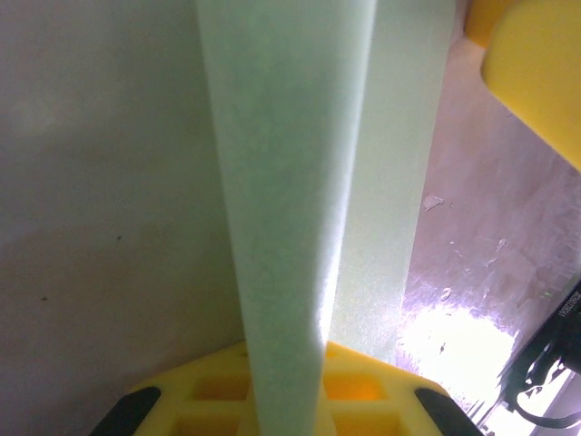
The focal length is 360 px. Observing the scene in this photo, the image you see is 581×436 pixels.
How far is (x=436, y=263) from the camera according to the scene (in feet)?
0.451

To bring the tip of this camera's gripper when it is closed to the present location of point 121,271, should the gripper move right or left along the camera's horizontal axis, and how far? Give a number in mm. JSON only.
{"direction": "left", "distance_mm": 29}

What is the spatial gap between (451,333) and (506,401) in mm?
218

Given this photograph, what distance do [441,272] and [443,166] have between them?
0.048m

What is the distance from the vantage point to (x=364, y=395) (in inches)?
2.83

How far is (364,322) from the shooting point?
4.69 inches

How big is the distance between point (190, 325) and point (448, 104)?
3.71 inches

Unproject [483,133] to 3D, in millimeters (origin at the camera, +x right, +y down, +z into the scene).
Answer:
(70, -31, 125)

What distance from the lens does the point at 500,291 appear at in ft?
0.659

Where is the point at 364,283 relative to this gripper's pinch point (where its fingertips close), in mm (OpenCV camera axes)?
(24, -15, 17)

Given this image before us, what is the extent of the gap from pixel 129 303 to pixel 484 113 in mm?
123

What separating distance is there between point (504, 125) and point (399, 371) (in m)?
0.109

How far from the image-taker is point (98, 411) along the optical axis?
0.068 m

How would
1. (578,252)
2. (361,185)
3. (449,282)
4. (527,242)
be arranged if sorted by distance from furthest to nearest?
1. (578,252)
2. (527,242)
3. (449,282)
4. (361,185)

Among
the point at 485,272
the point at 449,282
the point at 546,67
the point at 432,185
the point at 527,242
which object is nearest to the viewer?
the point at 546,67

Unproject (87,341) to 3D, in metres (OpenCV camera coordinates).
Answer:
(-0.035, 0.021, 0.062)

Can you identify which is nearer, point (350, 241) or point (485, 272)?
point (350, 241)

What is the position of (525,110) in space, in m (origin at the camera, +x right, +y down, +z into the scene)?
(0.043, -0.020, 0.063)

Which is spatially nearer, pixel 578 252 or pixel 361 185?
pixel 361 185

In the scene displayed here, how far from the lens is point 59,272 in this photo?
0.182ft

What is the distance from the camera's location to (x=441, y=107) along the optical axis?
0.104 metres

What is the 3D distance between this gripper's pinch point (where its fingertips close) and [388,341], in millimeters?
58

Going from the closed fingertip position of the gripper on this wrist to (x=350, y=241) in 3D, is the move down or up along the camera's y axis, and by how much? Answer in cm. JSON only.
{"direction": "up", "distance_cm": 2.9}

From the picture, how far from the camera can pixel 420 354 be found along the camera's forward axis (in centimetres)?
15.9

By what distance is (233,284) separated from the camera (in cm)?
7.8

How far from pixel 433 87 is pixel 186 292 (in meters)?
0.084

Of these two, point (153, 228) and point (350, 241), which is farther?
point (350, 241)
